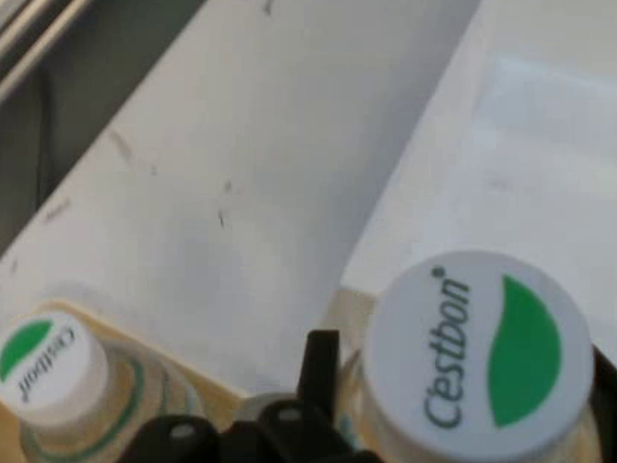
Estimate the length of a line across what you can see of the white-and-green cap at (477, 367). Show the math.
Real span ≈ 3.6 cm
Edges: (362, 367), (592, 367)
Span in the image = 592 − 362 = 230 px
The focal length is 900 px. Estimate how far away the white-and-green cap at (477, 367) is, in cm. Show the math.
Distance from the camera = focal length × real span / span in the image = 900 × 3.6 / 230 = 14.1 cm
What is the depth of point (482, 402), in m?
0.14
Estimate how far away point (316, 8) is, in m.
0.56
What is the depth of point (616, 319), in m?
0.43
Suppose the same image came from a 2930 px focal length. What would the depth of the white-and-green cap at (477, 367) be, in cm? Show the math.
Distance from the camera = focal length × real span / span in the image = 2930 × 3.6 / 230 = 45.9 cm
